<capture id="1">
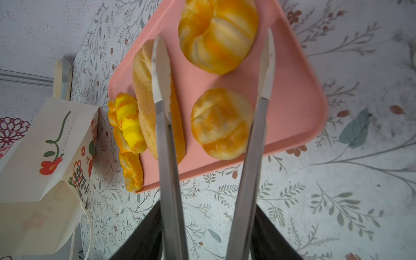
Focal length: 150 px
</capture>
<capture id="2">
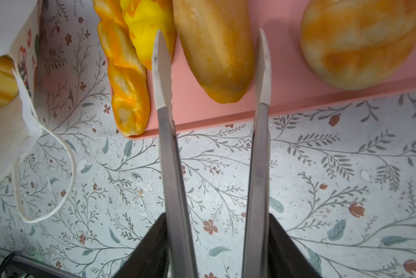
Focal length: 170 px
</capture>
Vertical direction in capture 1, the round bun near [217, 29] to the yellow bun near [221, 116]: down.
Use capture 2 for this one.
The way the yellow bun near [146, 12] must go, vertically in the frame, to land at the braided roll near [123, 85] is down.
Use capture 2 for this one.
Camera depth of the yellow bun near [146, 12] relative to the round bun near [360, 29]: farther.
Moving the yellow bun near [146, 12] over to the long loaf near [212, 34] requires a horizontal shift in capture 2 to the right.
